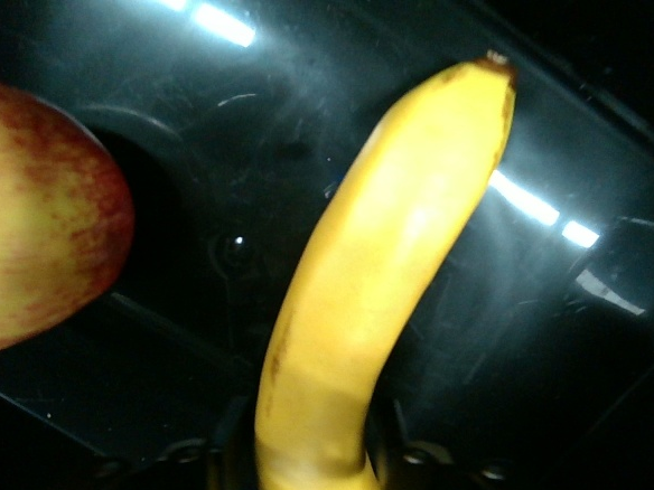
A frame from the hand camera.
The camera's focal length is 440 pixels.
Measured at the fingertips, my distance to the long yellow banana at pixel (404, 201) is 0.10 m.
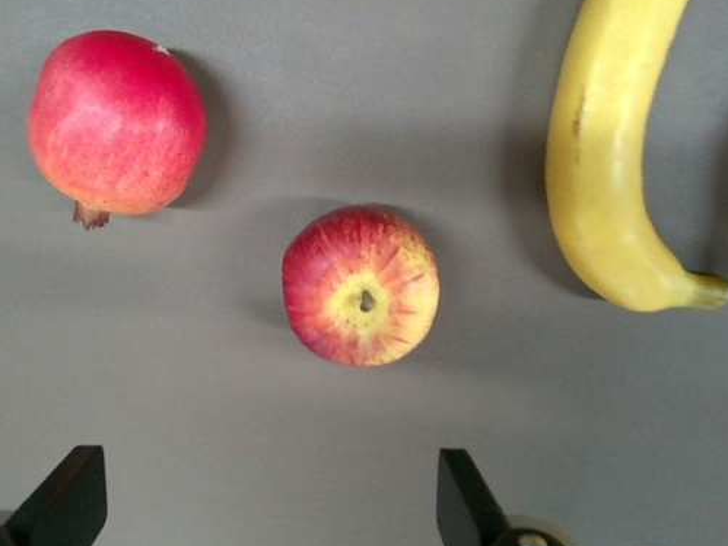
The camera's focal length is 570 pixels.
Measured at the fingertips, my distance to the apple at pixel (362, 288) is 0.10 m.
